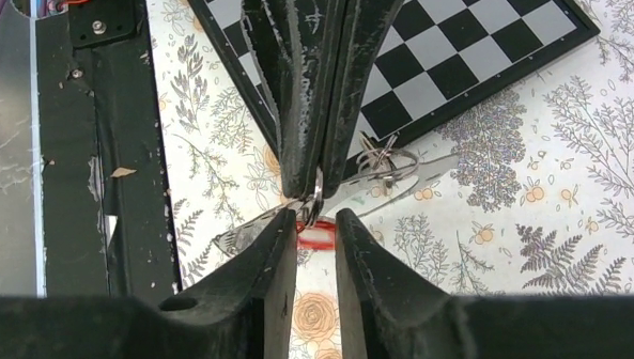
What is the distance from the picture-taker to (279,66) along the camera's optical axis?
0.533 feet

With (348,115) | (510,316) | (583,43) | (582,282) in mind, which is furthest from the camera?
(583,43)

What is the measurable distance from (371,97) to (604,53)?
0.752 ft

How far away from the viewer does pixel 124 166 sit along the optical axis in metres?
0.45

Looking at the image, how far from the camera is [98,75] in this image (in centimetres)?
47.3

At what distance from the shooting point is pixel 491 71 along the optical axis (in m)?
0.42

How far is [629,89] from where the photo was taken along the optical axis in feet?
1.38

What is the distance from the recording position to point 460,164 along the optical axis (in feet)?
1.37

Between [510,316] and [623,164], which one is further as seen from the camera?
[623,164]

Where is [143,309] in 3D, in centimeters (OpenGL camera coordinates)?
(-1.3, -1.0, -3.6)

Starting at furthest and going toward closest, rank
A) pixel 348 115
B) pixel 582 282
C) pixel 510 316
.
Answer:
pixel 582 282 > pixel 348 115 > pixel 510 316

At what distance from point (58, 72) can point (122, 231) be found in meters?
0.19

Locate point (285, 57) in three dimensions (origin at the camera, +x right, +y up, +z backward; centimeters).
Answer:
(-1.1, 4.2, -15.6)

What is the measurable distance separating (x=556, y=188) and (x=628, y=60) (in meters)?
0.15

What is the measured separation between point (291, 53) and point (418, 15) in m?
0.34

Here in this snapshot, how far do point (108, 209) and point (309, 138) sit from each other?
0.36 metres

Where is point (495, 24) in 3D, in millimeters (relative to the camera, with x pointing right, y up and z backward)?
(168, 146, -428)

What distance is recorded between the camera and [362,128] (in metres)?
0.41

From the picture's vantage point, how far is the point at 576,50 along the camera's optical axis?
43.5cm

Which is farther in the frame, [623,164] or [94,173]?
[94,173]

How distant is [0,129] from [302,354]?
375 mm

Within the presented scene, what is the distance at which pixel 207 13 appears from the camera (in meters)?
0.46

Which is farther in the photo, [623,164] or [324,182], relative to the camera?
[623,164]
